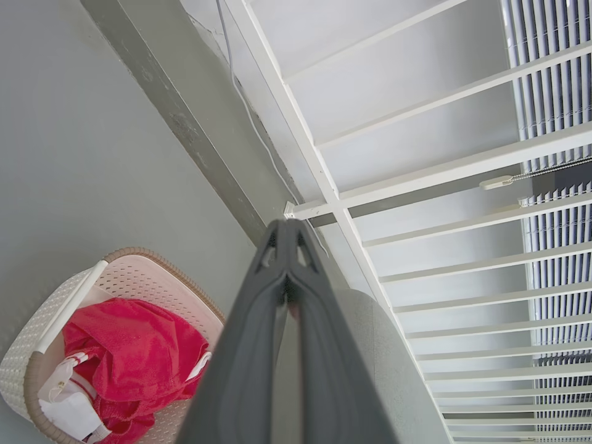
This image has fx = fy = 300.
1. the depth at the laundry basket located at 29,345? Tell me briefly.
Roughly 29 cm from the viewpoint.
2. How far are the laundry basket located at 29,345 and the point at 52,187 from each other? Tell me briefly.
About 25 cm.
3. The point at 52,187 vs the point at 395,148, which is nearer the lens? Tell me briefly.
The point at 52,187 is closer to the camera.
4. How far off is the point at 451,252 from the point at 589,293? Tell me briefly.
43 cm
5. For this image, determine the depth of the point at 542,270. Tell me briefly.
The depth is 101 cm.
